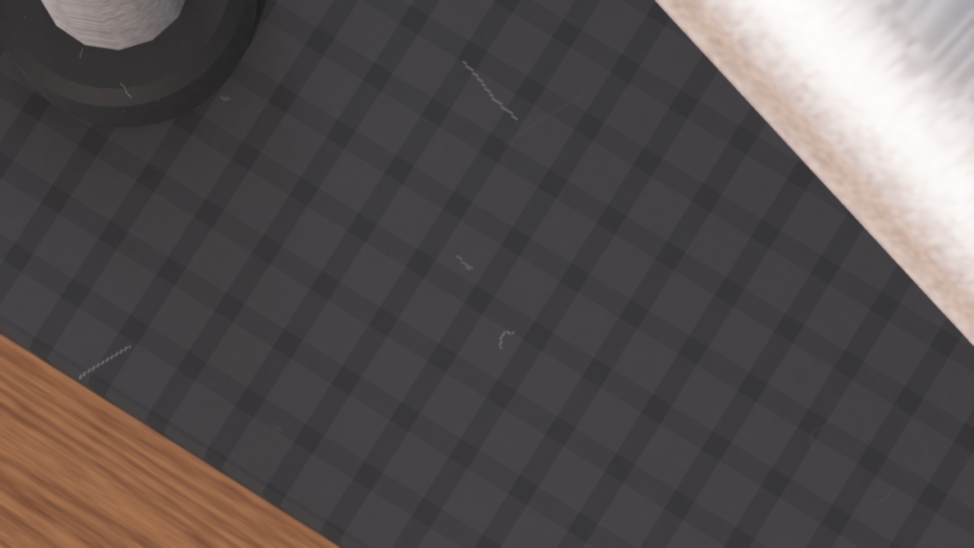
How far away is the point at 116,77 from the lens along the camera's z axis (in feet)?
3.19

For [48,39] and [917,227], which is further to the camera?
[48,39]

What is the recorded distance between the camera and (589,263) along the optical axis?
1.00 m

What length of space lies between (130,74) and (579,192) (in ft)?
0.41

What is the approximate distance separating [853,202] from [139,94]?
53.7 cm

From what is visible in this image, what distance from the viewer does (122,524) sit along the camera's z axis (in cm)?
160.9

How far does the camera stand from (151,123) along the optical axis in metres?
1.00

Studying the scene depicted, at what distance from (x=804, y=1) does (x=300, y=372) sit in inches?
22.47

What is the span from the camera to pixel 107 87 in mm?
972

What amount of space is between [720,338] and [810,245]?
0.04 metres

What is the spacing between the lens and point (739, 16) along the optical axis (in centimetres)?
43.7

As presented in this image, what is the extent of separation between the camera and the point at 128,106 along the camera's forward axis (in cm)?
97.6

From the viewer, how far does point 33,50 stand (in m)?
0.97

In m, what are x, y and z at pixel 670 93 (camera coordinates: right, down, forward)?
(0.049, -0.049, 1.004)

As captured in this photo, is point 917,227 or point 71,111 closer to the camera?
point 917,227

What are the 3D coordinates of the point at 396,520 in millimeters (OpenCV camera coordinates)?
(-24, 66, 988)

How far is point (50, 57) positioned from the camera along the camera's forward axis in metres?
0.97

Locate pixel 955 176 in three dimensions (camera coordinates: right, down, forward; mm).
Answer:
(56, -12, 444)

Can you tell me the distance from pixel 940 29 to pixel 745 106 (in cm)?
56.7

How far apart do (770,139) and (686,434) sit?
0.08 meters
